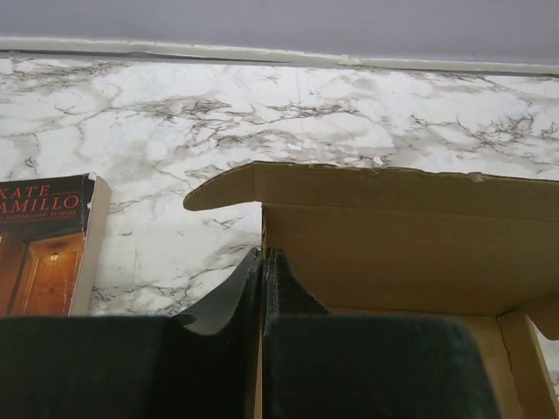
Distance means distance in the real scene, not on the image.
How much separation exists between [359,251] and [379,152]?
20.0 centimetres

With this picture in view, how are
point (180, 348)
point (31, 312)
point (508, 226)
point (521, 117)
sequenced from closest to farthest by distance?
point (180, 348) → point (508, 226) → point (31, 312) → point (521, 117)

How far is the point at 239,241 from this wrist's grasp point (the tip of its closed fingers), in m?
0.149

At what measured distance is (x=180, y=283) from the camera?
27.3 cm

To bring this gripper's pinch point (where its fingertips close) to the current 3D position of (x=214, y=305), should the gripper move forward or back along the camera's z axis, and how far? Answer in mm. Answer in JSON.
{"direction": "back", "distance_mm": 64}

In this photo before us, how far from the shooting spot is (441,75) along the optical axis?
43.0cm

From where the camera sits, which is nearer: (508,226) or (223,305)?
(223,305)

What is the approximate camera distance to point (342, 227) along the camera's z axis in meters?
0.166

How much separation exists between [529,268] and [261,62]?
0.363m

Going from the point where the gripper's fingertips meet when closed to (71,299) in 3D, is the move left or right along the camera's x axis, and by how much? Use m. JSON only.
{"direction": "left", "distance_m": 0.142}

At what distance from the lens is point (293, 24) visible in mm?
419

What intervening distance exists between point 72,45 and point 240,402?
49.0 cm

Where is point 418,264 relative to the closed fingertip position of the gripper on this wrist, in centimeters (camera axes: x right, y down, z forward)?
(8.5, 1.1, 4.7)

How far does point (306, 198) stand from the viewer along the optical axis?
0.494ft

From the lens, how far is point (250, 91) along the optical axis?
0.392 metres

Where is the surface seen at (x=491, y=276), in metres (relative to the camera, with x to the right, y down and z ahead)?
(0.126, 0.038, 0.205)

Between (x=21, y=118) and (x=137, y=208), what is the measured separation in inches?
6.90

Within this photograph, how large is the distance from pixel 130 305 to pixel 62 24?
368 millimetres

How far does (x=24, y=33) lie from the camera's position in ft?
1.370

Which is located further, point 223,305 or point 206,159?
point 206,159

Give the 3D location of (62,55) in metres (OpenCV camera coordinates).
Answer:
(-0.263, -0.190, 0.404)

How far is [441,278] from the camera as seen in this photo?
0.211m

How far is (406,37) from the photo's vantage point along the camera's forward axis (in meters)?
0.436

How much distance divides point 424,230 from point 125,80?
370 mm

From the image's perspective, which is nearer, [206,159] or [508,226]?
[508,226]

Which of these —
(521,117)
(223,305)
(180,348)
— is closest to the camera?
(180,348)

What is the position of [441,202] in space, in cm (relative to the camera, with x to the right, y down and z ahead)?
(7.0, -0.5, 15.1)
